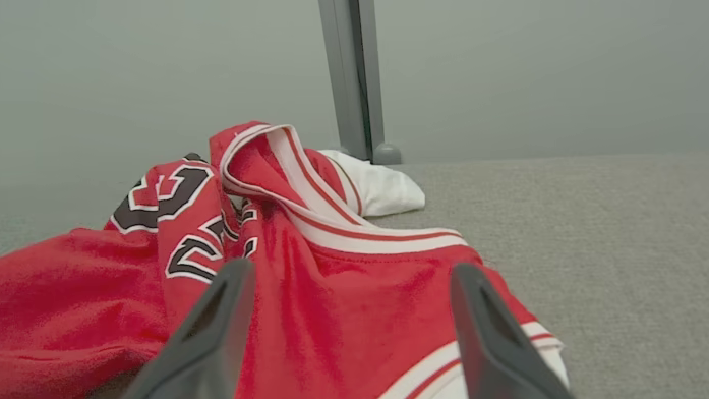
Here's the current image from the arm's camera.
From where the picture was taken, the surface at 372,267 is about 253 mm away.
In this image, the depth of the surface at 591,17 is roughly 579 mm.
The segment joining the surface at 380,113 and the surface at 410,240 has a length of 436 mm.
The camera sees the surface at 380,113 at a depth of 679 mm.
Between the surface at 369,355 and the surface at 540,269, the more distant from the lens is the surface at 540,269.
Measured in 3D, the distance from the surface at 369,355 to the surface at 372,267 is 52 mm.
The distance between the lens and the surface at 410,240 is 264 mm.
